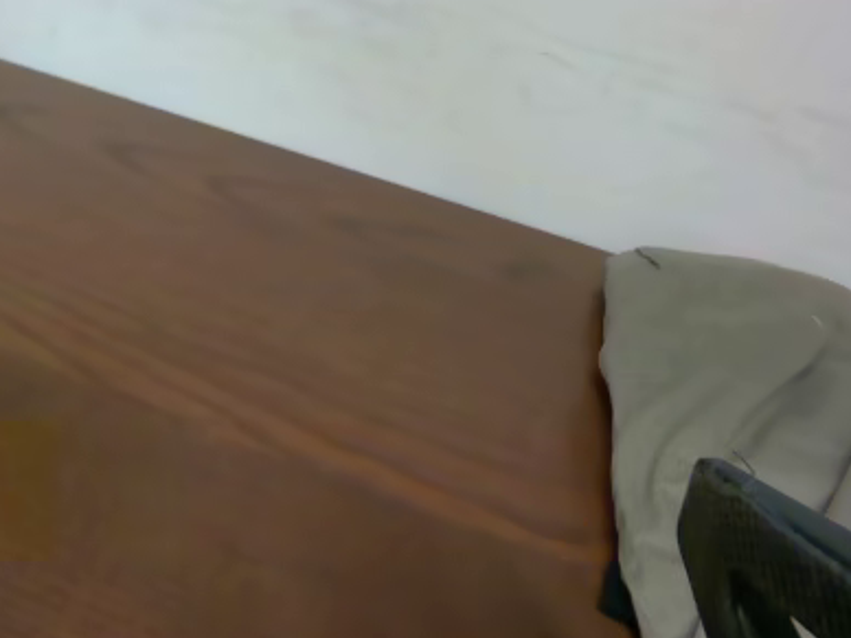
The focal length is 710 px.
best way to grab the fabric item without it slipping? Pinch a fold and lift slowly
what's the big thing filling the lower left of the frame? It's a brown surface with a wood-grain look.
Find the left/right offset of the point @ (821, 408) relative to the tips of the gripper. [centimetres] 25 to the right
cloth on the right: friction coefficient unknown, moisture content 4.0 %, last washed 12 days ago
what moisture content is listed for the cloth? The cloth's moisture content is listed as 4.0 %.
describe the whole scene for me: A brown wood-grain surface covers most of the left and bottom, with a pale, faintly marked surface beyond its edge at the top. A folded greyish-khaki cloth lies on the right. A dark ribbed part, probably a gripper finger, pokes in at the lower right corner.
